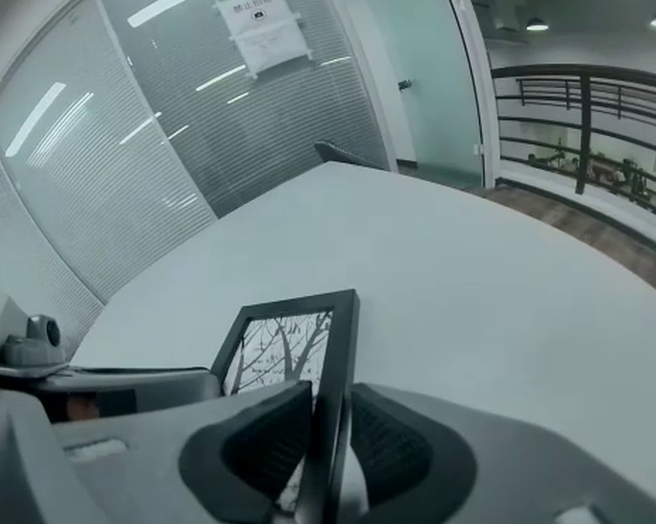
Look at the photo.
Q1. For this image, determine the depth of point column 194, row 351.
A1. ~201 millimetres

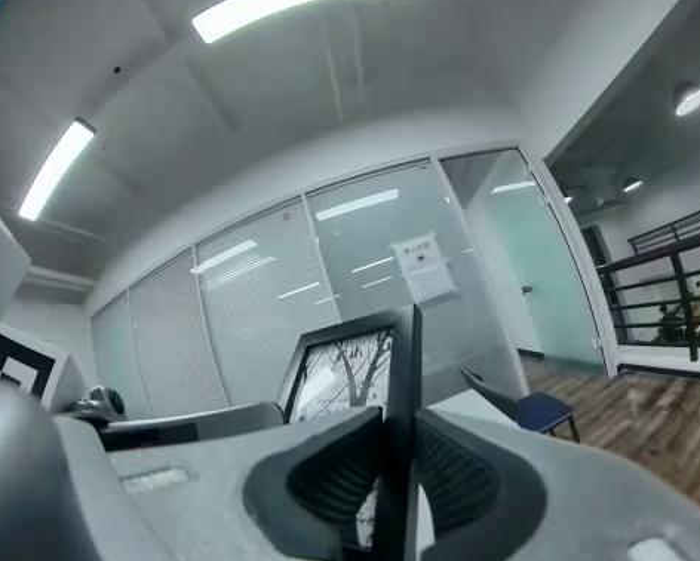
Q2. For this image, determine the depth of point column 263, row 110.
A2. ~2073 millimetres

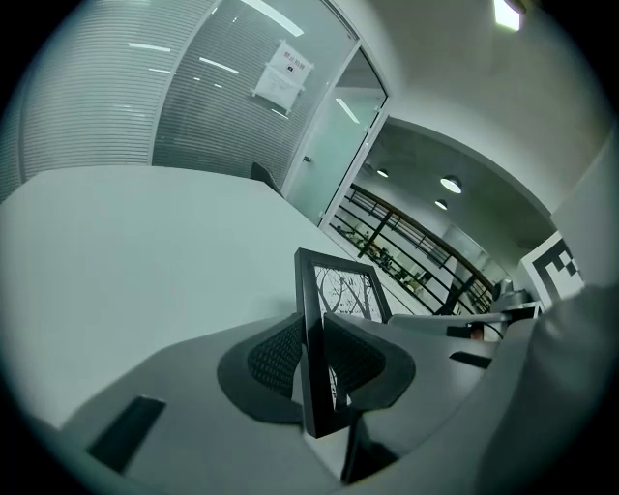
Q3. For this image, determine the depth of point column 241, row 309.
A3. ~164 millimetres

